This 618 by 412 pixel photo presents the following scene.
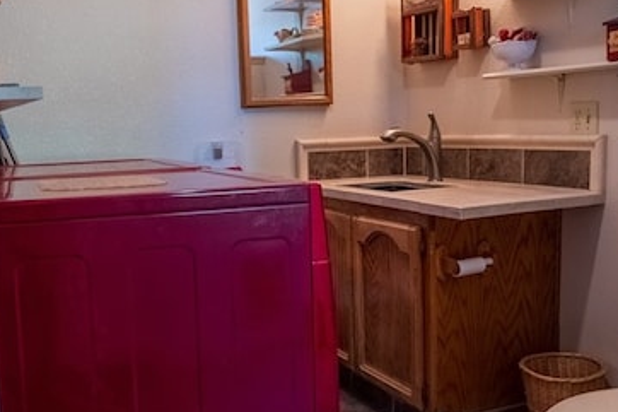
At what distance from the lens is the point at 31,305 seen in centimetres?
102

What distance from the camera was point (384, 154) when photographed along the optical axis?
10.8 feet

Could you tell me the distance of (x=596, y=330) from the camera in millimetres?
2507

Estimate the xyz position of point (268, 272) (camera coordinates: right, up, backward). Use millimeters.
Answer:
(-67, -109, -1149)

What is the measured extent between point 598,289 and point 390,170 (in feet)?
3.67

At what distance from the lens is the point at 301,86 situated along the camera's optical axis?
3.09 meters

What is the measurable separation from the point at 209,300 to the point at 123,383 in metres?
0.19

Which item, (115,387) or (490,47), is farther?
(490,47)

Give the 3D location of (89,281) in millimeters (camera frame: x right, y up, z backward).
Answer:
(-335, -115, -1044)

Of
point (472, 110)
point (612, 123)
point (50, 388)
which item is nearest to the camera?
point (50, 388)

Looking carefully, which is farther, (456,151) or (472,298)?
(456,151)

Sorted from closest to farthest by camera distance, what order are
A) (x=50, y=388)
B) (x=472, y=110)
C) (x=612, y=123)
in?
(x=50, y=388)
(x=612, y=123)
(x=472, y=110)

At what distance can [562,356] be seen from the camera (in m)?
2.52

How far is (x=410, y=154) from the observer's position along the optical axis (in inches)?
131

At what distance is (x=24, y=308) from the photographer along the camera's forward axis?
3.32ft

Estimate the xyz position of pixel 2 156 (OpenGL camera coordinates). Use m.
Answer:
(-1.11, 0.18, -2.46)

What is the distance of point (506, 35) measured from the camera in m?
2.66

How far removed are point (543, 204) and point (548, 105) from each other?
48 centimetres

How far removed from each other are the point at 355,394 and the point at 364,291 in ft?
1.59

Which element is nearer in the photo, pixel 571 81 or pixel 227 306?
pixel 227 306

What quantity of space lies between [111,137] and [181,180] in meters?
1.53

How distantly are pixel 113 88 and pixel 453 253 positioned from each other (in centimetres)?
145

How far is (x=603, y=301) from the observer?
2.47 metres
